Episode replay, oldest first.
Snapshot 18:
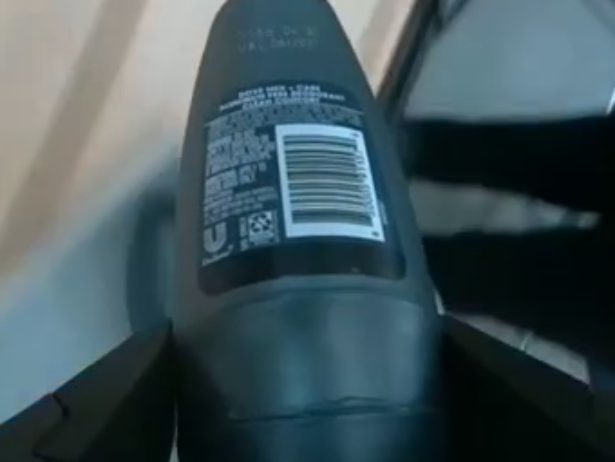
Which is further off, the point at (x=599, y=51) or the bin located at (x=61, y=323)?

point at (x=599, y=51)

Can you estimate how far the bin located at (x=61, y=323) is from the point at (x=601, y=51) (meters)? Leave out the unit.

1.892

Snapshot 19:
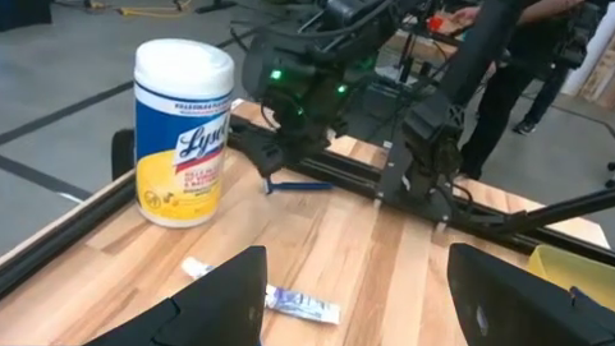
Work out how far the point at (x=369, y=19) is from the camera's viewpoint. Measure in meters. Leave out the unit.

0.438

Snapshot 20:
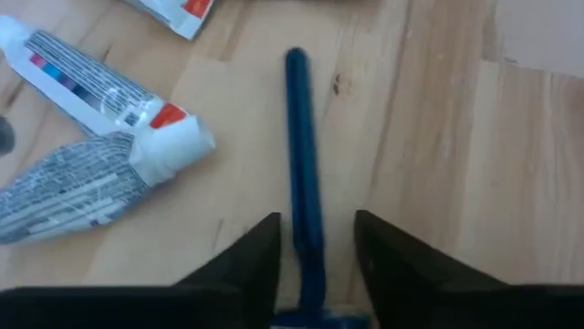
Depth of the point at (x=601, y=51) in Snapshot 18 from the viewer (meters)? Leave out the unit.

1.774

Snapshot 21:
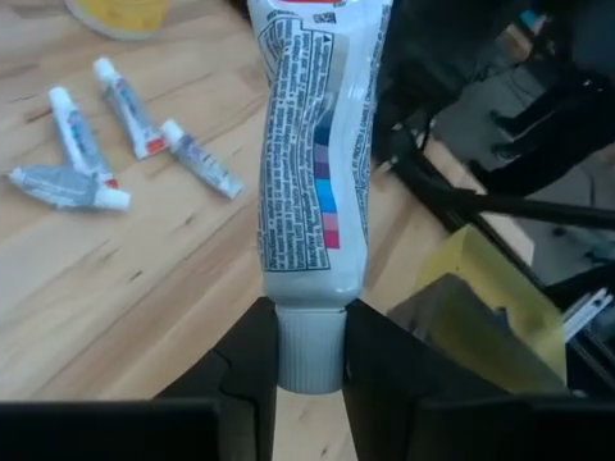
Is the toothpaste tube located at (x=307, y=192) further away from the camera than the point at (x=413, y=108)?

nope

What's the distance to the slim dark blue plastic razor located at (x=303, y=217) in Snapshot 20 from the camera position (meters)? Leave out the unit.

0.110

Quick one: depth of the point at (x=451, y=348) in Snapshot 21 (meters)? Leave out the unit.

0.498

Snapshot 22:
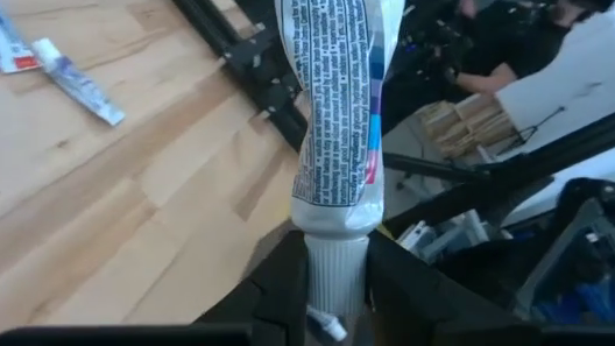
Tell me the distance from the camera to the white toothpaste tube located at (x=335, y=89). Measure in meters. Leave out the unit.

0.086

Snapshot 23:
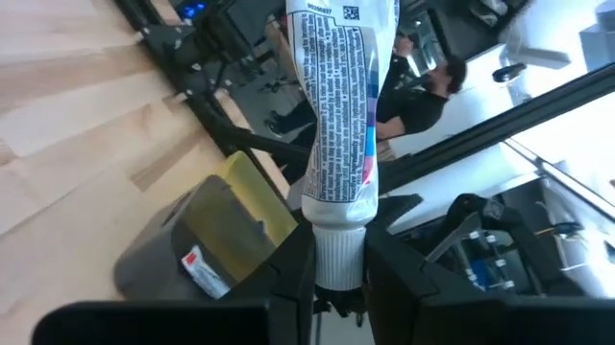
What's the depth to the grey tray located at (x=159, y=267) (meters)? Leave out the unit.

0.271

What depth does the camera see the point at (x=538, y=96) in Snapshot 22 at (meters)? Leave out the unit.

3.936

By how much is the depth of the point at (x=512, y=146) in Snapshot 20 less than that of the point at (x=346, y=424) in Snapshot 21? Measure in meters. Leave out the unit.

0.263

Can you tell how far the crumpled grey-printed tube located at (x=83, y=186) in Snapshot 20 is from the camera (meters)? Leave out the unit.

0.107

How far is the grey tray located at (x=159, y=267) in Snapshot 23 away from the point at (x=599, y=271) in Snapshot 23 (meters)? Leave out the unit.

4.739

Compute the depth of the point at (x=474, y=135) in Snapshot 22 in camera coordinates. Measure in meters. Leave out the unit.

4.577

